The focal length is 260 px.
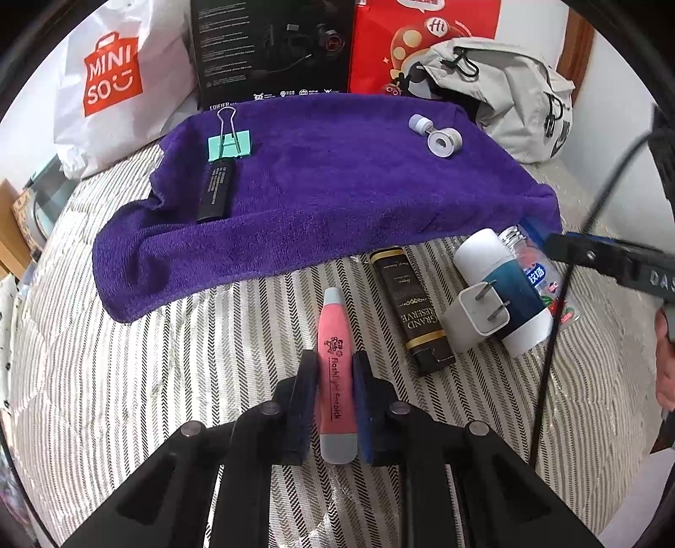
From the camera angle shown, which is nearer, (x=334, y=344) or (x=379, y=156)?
(x=334, y=344)

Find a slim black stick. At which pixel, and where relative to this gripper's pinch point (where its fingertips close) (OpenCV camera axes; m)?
[217,189], offset (-0.086, -0.111, 0.038)

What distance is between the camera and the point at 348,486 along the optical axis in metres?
0.10

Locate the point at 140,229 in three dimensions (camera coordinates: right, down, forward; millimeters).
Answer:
(-112, -36, 117)

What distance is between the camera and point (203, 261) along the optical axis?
13.2 cm

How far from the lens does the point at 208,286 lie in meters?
0.14

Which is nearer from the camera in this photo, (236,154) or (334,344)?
(334,344)

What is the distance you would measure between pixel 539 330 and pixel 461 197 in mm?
95

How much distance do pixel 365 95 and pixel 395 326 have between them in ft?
0.89

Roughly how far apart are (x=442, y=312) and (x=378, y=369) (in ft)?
0.17

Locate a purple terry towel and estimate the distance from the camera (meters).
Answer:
(338, 189), 0.187 meters

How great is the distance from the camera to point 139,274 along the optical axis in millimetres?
116

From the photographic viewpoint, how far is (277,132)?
233mm

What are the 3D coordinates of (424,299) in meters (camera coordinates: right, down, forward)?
(0.050, 0.004, 0.136)

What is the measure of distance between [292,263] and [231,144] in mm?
151

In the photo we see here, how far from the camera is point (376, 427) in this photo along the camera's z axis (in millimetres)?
69

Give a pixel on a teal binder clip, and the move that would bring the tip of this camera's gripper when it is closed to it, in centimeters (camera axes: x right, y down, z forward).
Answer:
(229, 143), offset (-9.7, -17.4, 6.8)

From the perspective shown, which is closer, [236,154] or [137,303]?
[137,303]

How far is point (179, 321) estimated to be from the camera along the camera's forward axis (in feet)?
0.44

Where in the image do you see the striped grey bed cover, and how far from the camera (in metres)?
[169, 379], 0.116 metres

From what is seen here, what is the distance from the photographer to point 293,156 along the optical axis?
210 millimetres
